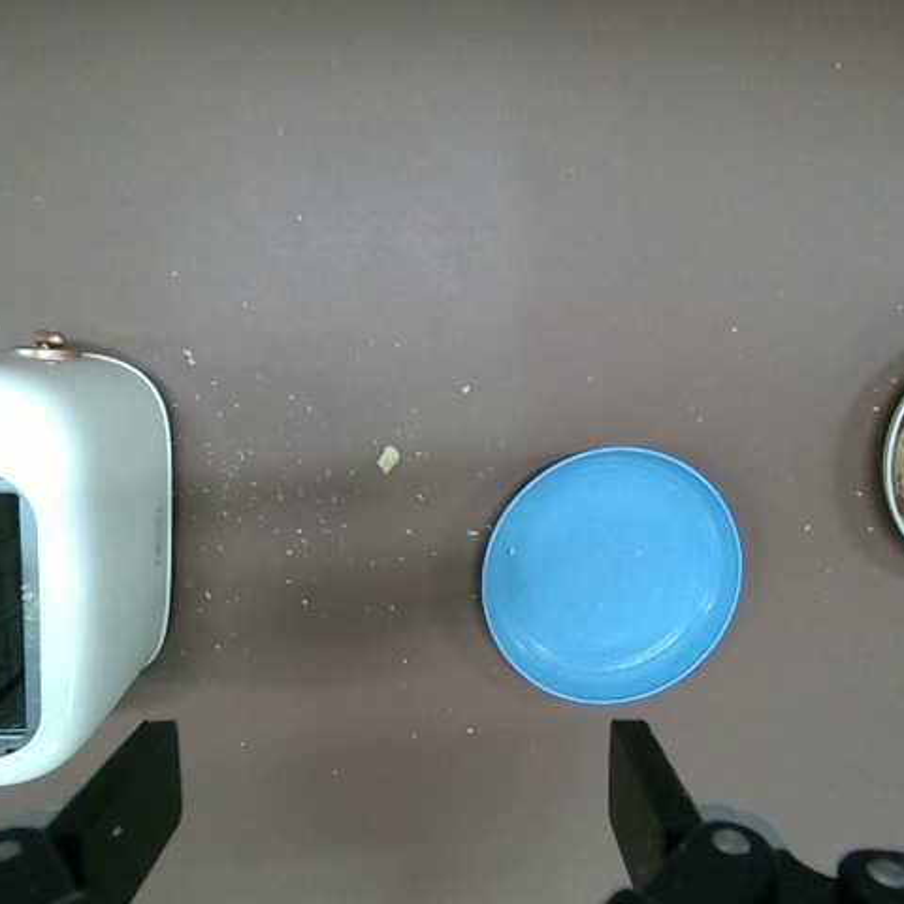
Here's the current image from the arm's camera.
> What camera-frame translation would place the toaster near 36,452 exactly where the blue plate near 614,554 is (left/right, up/down, forward/back)? Report lengths in inches. Count right and down and forward as positive.
(+12.9, +3.0, +8.0)
> Is the blue plate near 614,554 wider than 4 inches in width? (Y/N)
Y
